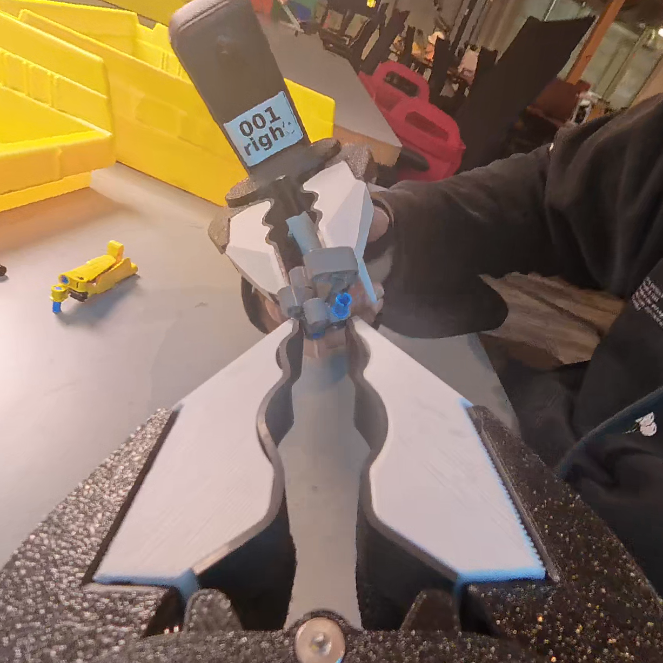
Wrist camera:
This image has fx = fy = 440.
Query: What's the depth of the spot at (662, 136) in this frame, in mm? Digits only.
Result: 308
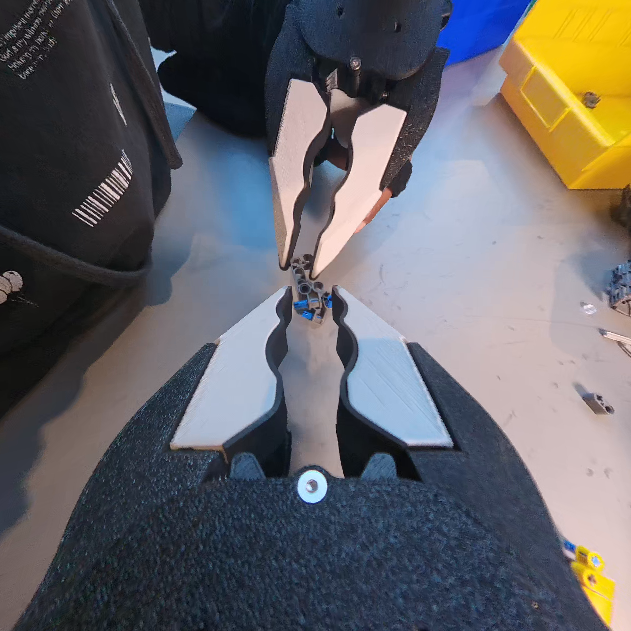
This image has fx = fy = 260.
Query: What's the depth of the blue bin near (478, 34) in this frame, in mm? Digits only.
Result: 359
